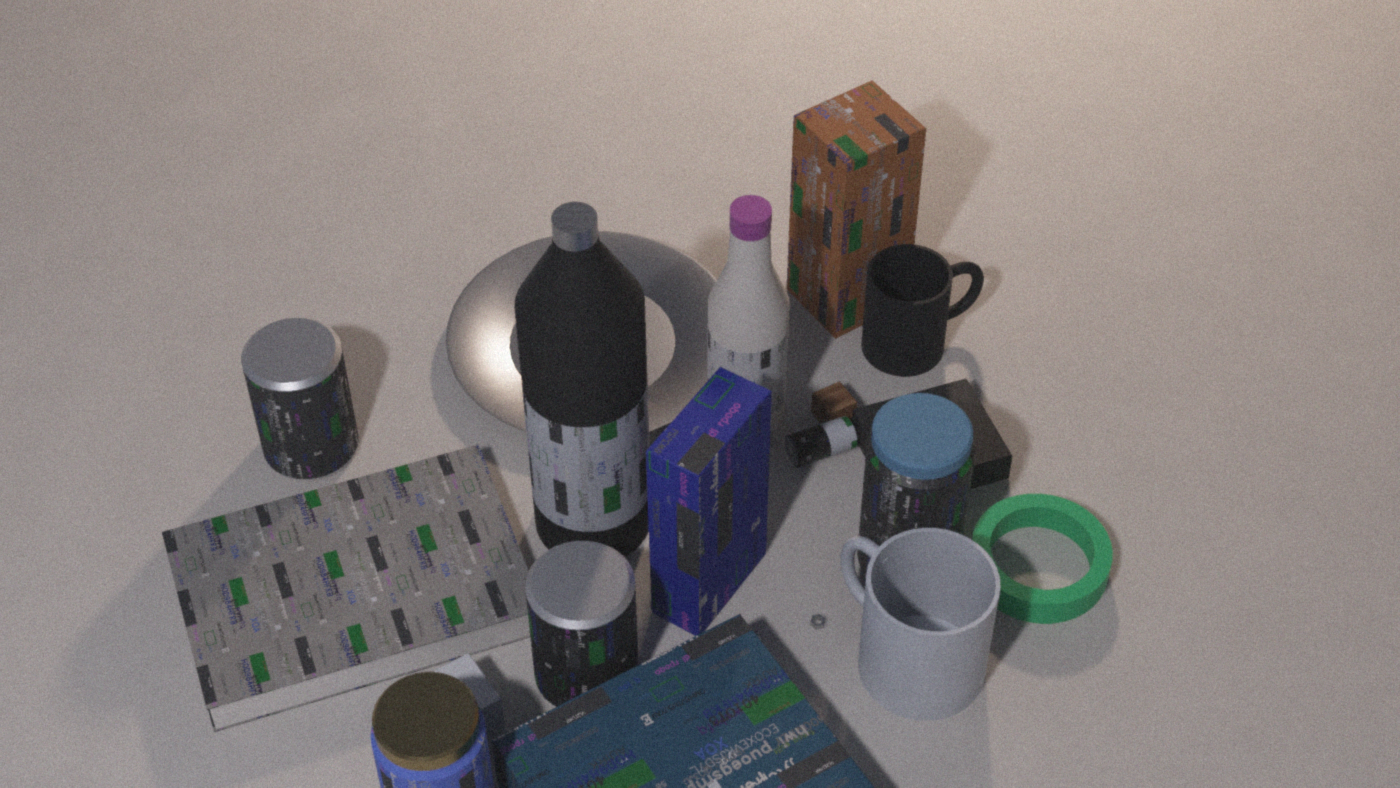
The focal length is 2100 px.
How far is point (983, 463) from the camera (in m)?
1.581
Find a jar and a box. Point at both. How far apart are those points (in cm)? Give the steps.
Jar: pixel (916, 469), depth ≈ 142.4 cm
Box: pixel (849, 198), depth ≈ 159.3 cm
Difference across the image ≈ 20.3 cm
Depth difference = 159.3 - 142.4 = 16.9 cm
Distance = √(difference across the image² + depth difference²) = √(20.3² + 16.9²) = 26.4 cm
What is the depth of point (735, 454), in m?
1.414
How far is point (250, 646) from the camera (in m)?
1.469
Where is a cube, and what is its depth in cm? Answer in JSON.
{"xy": [832, 403], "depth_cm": 162.5}
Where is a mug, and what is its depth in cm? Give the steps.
Location: (906, 324)
Edges: (892, 374), (934, 250)
Size in pixels = √((934 - 892)² + (374 - 250)²) = 131 px
Physical size ≈ 10.4 cm
Distance from the camera = focal length · physical size / size in pixels = 2100 · 10.4 / 131 = 166.7 cm
